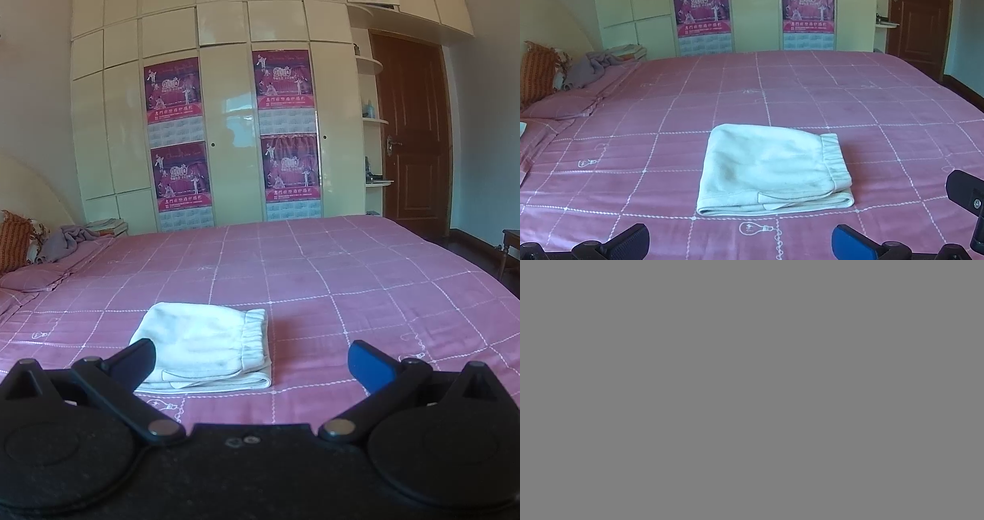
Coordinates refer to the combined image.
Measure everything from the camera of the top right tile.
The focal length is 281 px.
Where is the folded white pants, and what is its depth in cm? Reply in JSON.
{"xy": [773, 173], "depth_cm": 54.5}
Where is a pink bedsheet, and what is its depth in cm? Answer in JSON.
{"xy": [872, 111], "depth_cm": 78.8}
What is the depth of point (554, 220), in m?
0.501
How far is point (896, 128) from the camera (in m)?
0.708
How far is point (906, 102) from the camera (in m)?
0.834
